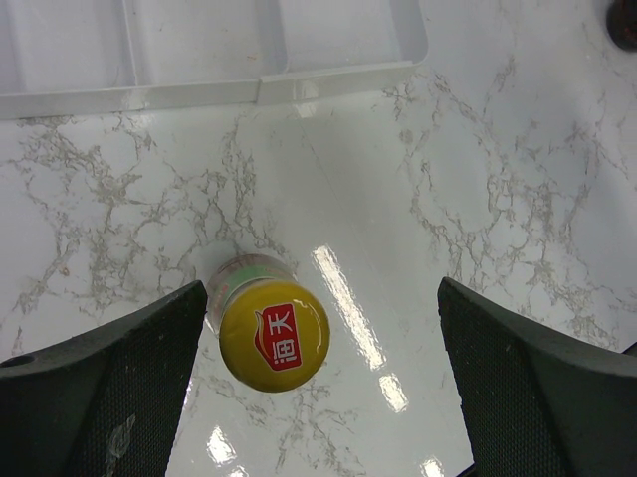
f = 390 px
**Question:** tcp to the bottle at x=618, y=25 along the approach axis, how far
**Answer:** 0.327m forward.

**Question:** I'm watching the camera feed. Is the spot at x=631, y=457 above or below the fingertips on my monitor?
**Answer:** Below.

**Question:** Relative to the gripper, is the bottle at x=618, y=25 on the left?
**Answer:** no

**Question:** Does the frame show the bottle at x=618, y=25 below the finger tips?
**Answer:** No.

